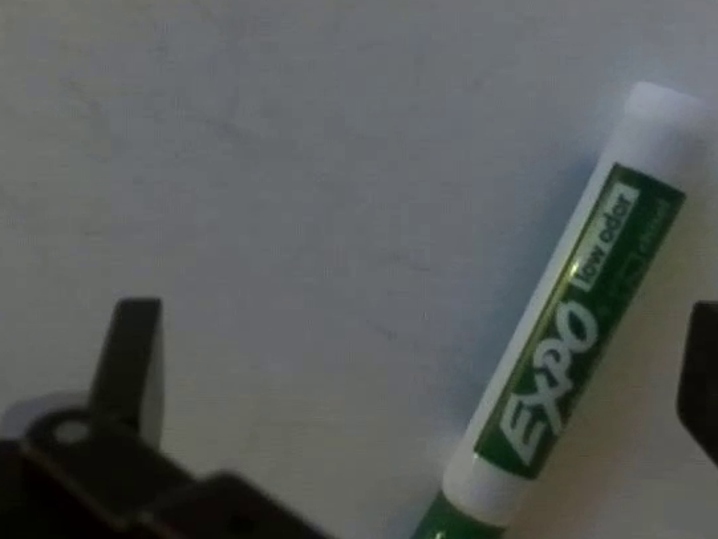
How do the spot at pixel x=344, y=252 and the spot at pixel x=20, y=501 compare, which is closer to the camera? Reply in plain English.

Between the spot at pixel x=344, y=252 and the spot at pixel x=20, y=501, the lens is nearest to the spot at pixel x=20, y=501.

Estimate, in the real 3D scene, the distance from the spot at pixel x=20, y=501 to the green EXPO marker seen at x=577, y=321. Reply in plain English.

The straight-line distance between the spot at pixel x=20, y=501 and the green EXPO marker seen at x=577, y=321 is 11.9 centimetres.

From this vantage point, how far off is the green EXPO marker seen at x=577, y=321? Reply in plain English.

Relative to the camera, the green EXPO marker seen at x=577, y=321 sits at a depth of 19.5 centimetres.

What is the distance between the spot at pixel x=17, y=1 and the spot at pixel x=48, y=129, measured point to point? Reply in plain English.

The real-world distance between the spot at pixel x=17, y=1 and the spot at pixel x=48, y=129 is approximately 2.8 centimetres.

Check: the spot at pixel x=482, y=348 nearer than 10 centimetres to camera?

No

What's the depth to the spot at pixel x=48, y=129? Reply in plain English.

The distance between the lens and the spot at pixel x=48, y=129 is 20.1 centimetres.

